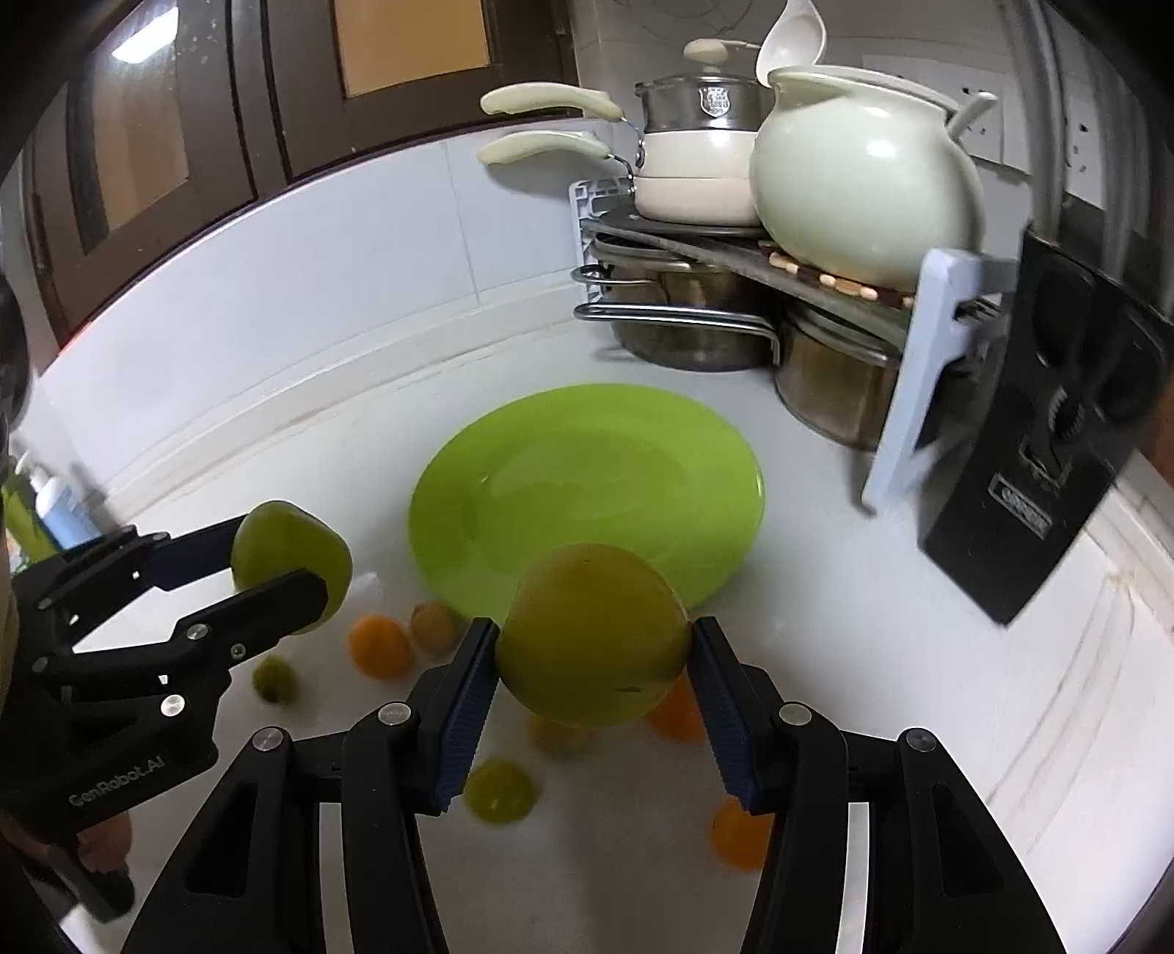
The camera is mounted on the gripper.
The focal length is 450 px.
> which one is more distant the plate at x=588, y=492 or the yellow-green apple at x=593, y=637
Measured from the camera, the farther of the plate at x=588, y=492 and the yellow-green apple at x=593, y=637 is the plate.
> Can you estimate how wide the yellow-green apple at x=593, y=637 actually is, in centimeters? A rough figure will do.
From the image, the width of the yellow-green apple at x=593, y=637 is estimated at 4 centimeters.
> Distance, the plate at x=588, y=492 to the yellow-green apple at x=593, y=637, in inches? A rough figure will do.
A string stretched from the plate at x=588, y=492 to the yellow-green apple at x=593, y=637 would measure 8 inches.
